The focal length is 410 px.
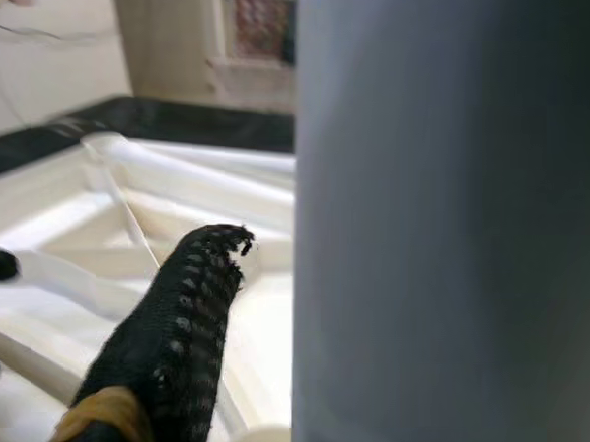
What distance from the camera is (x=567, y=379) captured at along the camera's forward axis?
0.043 meters

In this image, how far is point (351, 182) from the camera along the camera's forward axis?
0.142 ft

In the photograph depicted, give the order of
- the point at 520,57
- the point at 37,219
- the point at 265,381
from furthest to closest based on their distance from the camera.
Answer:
the point at 37,219
the point at 265,381
the point at 520,57

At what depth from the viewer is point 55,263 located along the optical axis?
1.124 feet

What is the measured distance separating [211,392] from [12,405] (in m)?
0.224

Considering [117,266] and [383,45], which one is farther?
[117,266]

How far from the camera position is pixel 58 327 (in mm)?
297

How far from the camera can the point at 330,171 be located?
0.144 feet

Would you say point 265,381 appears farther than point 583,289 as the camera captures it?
Yes

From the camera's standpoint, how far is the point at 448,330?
44mm

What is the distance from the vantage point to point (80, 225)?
1.384 ft

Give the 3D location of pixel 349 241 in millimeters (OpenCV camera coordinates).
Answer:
(6, 2, 45)

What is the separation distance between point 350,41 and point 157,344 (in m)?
0.052

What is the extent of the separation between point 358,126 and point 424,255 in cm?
1.5

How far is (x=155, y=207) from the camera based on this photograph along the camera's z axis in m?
0.446

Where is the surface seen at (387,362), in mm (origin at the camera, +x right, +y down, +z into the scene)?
(11, 16, 48)

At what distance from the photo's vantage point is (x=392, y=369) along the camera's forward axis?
0.048 meters

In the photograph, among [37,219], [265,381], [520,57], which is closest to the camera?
[520,57]

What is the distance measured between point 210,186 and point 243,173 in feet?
0.154

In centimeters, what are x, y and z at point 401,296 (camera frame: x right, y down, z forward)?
(1.1, 0.8, 4.5)

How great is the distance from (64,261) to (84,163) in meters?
0.199

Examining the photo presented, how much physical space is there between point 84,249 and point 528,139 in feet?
1.258

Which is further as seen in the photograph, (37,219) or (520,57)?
(37,219)
